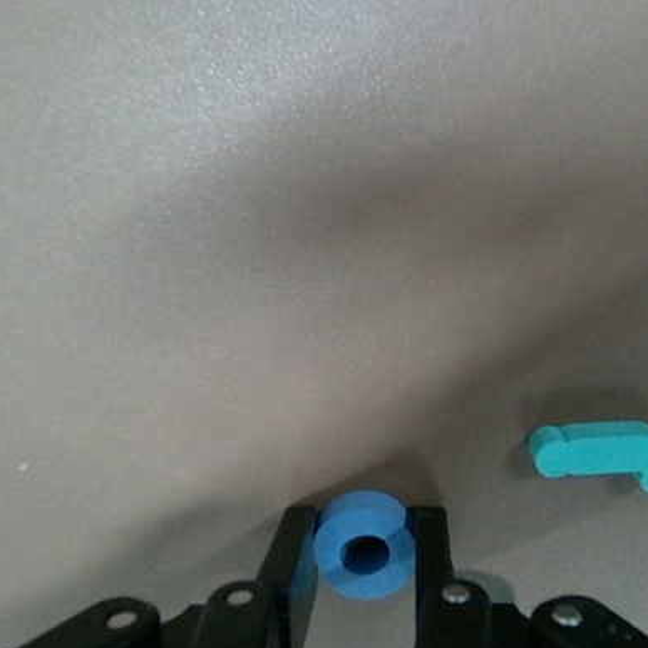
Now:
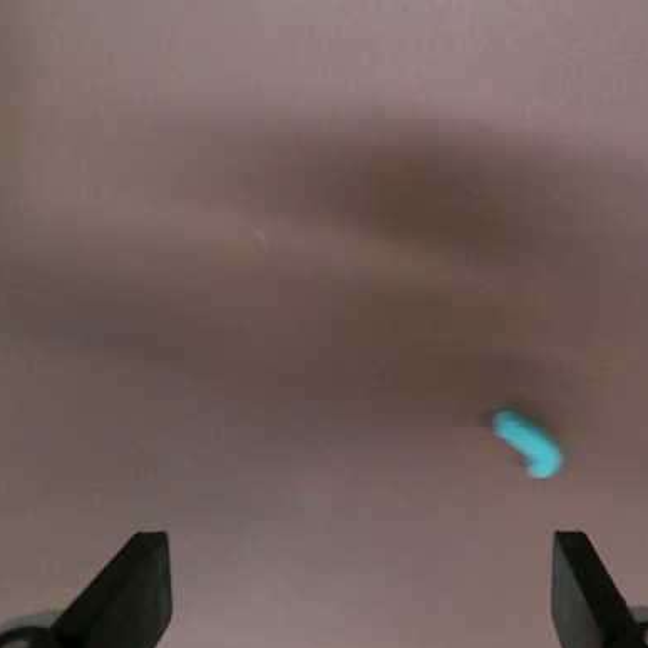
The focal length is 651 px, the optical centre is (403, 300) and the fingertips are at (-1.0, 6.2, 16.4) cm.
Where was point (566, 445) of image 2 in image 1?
out of view
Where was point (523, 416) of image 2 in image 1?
[569, 423]
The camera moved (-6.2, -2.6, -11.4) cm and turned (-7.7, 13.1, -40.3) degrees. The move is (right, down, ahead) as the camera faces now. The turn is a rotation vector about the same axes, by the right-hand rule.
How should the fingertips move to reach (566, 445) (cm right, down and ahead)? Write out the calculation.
In image 1: out of view, so can't triangulate
Depth by eye ≈ 27.1 cm
Right of the camera = (x − centre x) × depth / focal length = (566 − 403) × 27.1 / 651 = 6.8 cm
Down from the camera = (y − centre y) × depth / focal length = (445 − 300) × 27.1 / 651 = 6.0 cm
Offset = (right, down, depth) − fingertips = (6.8, 6.0, 27.1) − (-1.0, 6.2, 16.4) = (7.8, -0.2, 10.7) cm
Would closing now pinch that exact spot? no
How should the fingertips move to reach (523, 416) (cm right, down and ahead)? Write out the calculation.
In image 1: (569, 423)
Lens distortion: small
Without the rotation = (569, 423) rotated by (7.7, -13.1, 40.3) degrees = (342, 365)
Disparity in x = 342 − 523 = -181 px
Pixels from centre = 342 − 403 = -61 px
Depth = (focal length × move right − pixels from centre × move ahead) / disparity = (651 × (-6.2) − (-61) × (-11.4)) / (-181) = (-4036.2 − 695.4) / (-181) = -4731.6 / (-181) = 26.1 cm
Right of the camera = (x − centre x) × depth / focal length = (523 − 403) × 26.1 / 651 = 4.8 cm
Down from the camera = (y − centre y) × depth / focal length = (416 − 300) × 26.1 / 651 = 4.7 cm
Offset = (right, down, depth) − fingertips = (4.8, 4.7, 26.1) − (-1.0, 6.2, 16.4) = (5.8, -1.5, 9.7) cm
Would closing now pinch that exact spot? no
